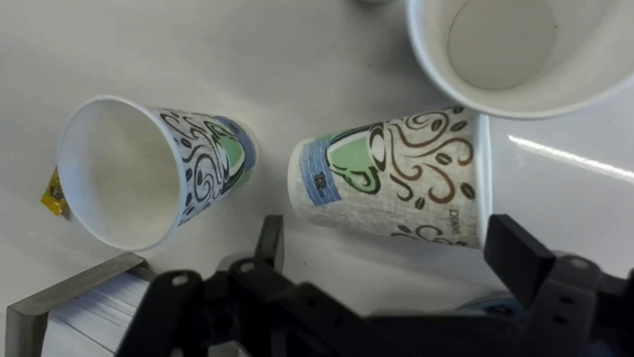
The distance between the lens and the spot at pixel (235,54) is 30.0 cm.
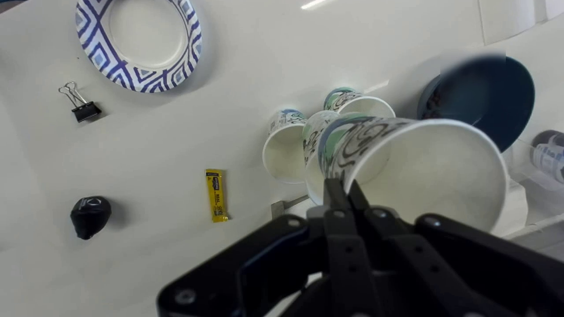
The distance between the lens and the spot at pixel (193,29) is 41.5 cm.
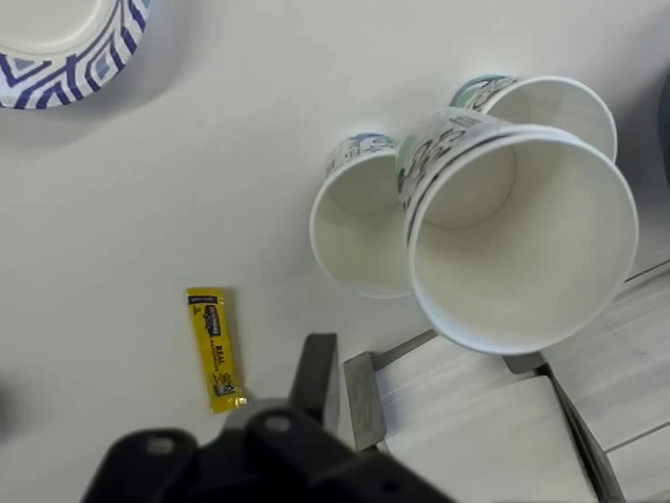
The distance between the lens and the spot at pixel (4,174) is 46.1 cm.
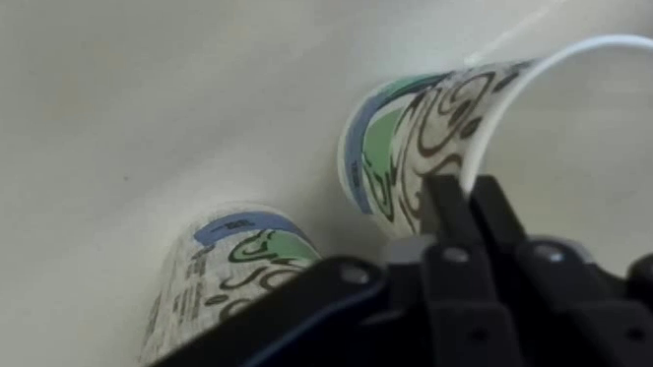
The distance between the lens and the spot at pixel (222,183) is 28.0 cm.
